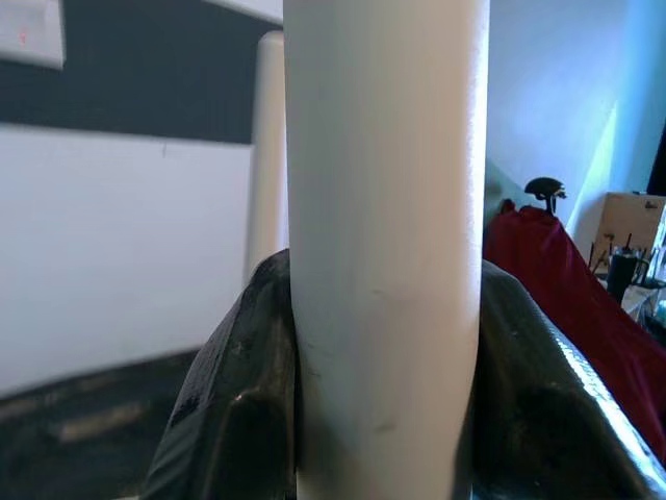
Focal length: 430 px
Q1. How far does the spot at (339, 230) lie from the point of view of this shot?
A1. About 6.1 cm from the camera.

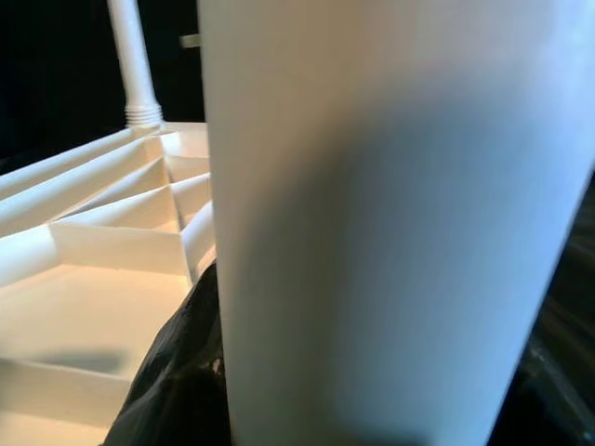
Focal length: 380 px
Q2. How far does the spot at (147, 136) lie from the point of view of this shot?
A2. About 52.8 cm from the camera.

